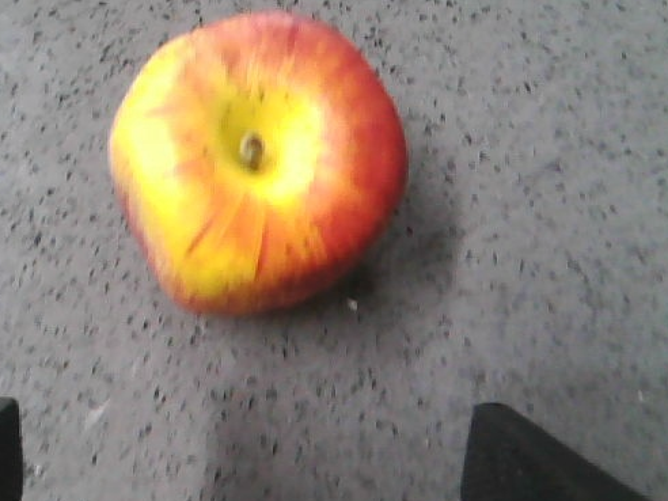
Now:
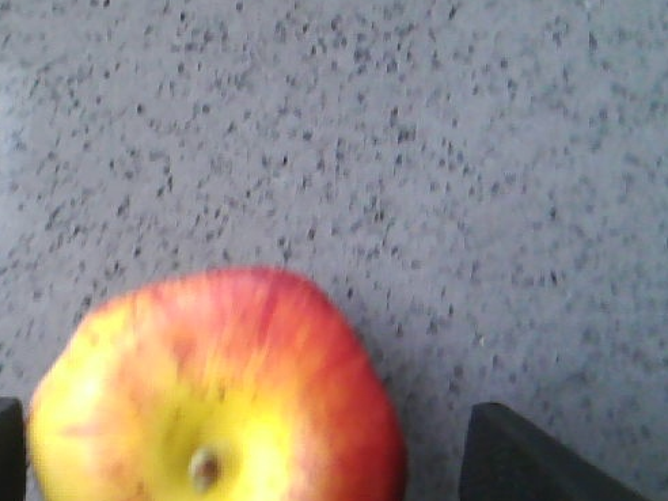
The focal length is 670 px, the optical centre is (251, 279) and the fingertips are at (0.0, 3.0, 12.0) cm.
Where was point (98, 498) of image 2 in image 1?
[175, 157]
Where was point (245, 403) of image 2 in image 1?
[279, 101]
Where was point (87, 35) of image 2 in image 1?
out of view
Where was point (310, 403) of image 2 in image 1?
[330, 94]
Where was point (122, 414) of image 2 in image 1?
[189, 99]
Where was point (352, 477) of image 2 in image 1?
[365, 145]
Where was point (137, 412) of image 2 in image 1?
[200, 98]
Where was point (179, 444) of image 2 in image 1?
[231, 134]
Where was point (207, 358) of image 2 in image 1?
[249, 64]
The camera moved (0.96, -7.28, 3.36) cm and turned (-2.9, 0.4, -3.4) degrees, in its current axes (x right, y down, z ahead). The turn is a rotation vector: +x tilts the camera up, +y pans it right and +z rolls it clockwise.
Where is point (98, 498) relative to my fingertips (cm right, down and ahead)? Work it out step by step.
Match in image 1: (175, 157)
Lens distortion: small
With the camera's turn undone = (175, 157) rotated by (2.9, -0.4, 3.4) degrees = (178, 117)
Shift in y = 117 - 498 = -381 px
Pixels from centre = 117 - 279 = -162 px
Depth = (focal length * move down - pixels from centre * move ahead) / shift = (670 * (-7.28) - (-162) * 3.36) / (-381) = (-4877.6 - (-544.32)) / (-381) = -4333.28 / (-381) = 11.4 cm
Right of the camera = (x - centre x) * depth / focal length = (98 - 251) * 11.4 / 670 = -2.6 cm
Down from the camera = (y - centre y) * depth / focal length = (498 - 279) * 11.4 / 670 = 3.7 cm
Offset = (right, down, depth) - fingertips = (-2.6, 3.7, 11.4) - (0.0, 3.0, 12.0) = (-2.6, 0.7, -0.6) cm
If I closed now, would that point be between the fingertips? maybe
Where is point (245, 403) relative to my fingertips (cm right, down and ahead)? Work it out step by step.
Match in image 1: (279, 101)
Lens distortion: small
With the camera's turn undone = (279, 101) rotated by (2.9, -0.4, 3.4) degrees = (286, 66)
Shift in y = 66 - 403 = -337 px
Pixels from centre = 66 - 279 = -213 px
Depth = (focal length * move down - pixels from centre * move ahead) / shift = (670 * (-7.28) - (-213) * 3.36) / (-337) = (-4877.6 - (-715.68)) / (-337) = -4161.92 / (-337) = 12.3 cm
Right of the camera = (x - centre x) * depth / focal length = (245 - 251) * 12.3 / 670 = -0.1 cm
Down from the camera = (y - centre y) * depth / focal length = (403 - 279) * 12.3 / 670 = 2.3 cm
Offset = (right, down, depth) - fingertips = (-0.1, 2.3, 12.3) - (0.0, 3.0, 12.0) = (-0.1, -0.7, 0.3) cm
If I closed now, would that point be between the fingertips? maybe
